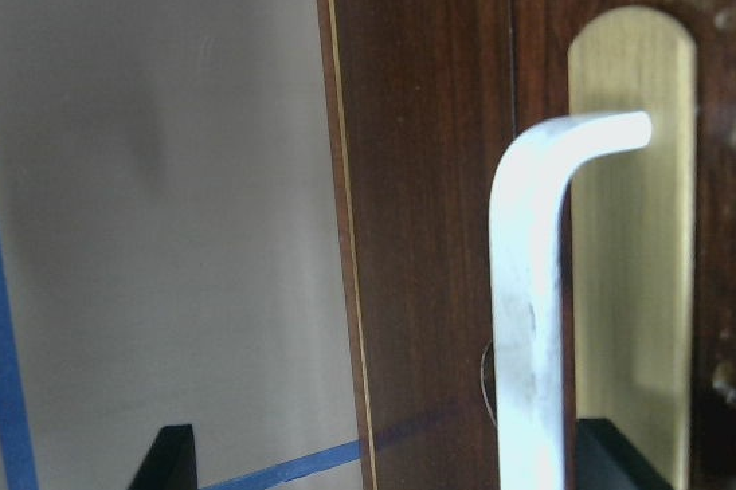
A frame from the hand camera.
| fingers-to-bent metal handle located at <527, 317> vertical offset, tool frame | Up 1.6 inches. |
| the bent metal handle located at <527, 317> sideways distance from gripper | Right 1.0 inches. |
